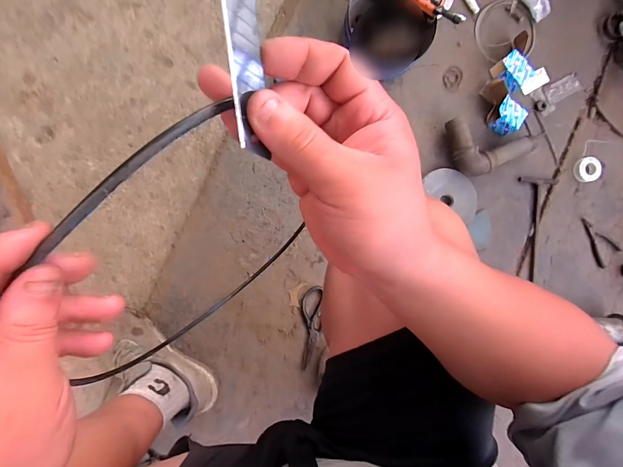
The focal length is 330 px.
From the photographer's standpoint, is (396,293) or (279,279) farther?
(279,279)

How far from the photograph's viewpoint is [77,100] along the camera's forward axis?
0.716 meters

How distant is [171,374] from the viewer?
645 mm

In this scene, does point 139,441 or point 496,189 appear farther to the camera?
point 496,189

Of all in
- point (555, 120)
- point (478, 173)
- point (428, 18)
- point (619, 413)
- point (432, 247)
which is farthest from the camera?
point (555, 120)

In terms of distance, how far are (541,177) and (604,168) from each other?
0.802 feet

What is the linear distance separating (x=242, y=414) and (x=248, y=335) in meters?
0.182

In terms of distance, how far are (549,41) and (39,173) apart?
1313 millimetres

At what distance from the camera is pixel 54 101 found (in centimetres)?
71.4

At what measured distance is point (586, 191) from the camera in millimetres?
926

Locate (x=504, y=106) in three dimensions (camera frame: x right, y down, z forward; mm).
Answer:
(474, -314, 808)

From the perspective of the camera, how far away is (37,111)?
0.712 meters

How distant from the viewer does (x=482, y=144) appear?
86.1 centimetres

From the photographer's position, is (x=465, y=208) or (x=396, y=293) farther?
(x=465, y=208)

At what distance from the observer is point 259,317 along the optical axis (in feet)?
2.553

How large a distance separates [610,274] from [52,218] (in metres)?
1.495

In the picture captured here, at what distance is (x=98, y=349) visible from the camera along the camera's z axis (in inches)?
7.86

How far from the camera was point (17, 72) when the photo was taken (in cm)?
72.1

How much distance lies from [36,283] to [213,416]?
2.482ft

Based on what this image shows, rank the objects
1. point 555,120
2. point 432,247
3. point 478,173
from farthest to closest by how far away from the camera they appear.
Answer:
point 555,120
point 478,173
point 432,247

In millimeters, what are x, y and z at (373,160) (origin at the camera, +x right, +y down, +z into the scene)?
(31, -37, 166)

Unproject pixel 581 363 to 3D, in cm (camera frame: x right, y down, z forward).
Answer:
(21.0, 10.1, 25.6)

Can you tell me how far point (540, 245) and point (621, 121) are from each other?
0.494 m
